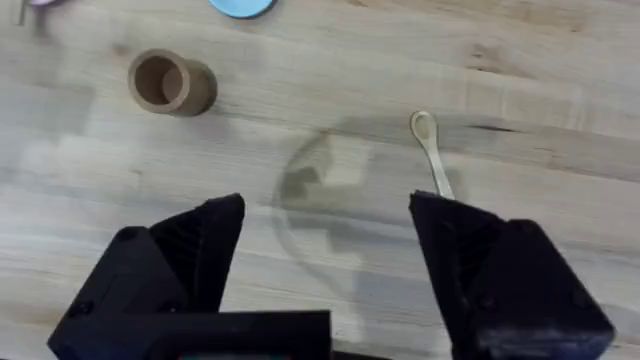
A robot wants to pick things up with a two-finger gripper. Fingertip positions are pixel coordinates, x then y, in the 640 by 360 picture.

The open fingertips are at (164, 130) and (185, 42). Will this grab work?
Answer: Yes

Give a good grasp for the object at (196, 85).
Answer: [[163, 125], [186, 47]]

